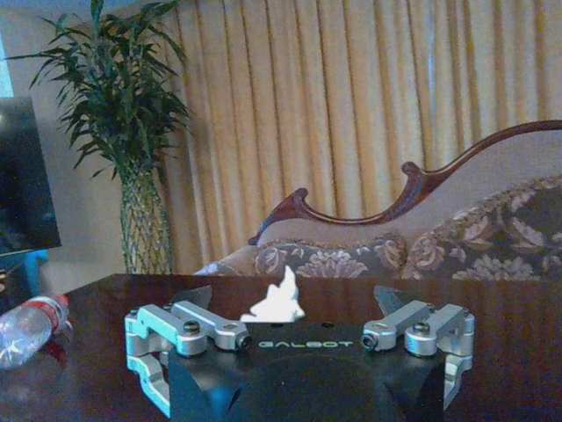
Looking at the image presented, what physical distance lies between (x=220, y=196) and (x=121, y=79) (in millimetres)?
1045

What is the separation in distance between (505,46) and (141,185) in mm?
2224

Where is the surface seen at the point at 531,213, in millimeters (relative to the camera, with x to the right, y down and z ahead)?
(923, 0, 1241)

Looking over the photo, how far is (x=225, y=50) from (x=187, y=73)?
1.181 feet

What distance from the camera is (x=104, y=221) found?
111.20 inches

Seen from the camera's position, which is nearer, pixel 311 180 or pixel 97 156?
pixel 311 180

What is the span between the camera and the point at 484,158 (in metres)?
1.505

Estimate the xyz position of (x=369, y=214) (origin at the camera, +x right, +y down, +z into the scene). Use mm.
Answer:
(605, 5, 2282)

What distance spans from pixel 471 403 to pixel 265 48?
245.4cm

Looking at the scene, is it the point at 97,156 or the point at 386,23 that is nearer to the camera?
the point at 386,23

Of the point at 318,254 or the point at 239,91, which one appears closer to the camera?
the point at 318,254

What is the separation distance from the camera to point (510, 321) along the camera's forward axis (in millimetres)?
397

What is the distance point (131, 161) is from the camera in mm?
2067

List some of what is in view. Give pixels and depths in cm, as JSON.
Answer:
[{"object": "tissue", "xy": [278, 301], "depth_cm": 46.1}, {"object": "bottle", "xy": [28, 326], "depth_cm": 44.0}]

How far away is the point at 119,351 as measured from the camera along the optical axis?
0.443 metres

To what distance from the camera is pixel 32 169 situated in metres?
2.119

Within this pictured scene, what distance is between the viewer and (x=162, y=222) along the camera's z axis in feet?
7.310

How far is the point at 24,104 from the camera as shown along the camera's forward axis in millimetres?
2099
